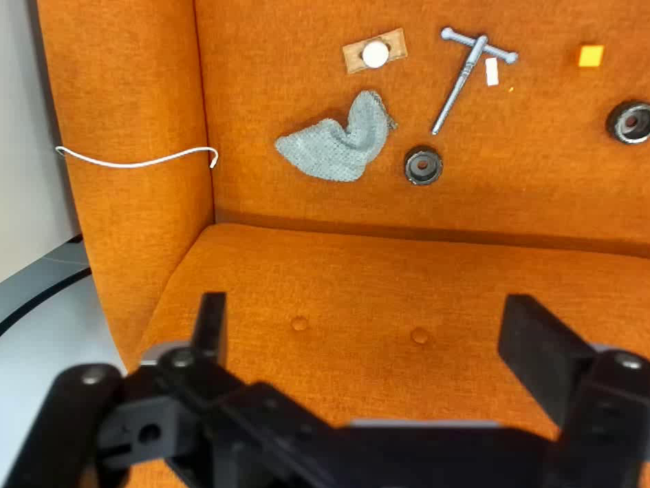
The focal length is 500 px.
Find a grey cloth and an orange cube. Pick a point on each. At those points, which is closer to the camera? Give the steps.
Grey cloth: pixel (341, 146), depth ≈ 79.9 cm
Orange cube: pixel (591, 57), depth ≈ 69.5 cm
Comparison: 69.5 < 79.9
Closer: orange cube
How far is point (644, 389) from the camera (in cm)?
10.6
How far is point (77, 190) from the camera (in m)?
0.850
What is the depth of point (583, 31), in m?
0.703
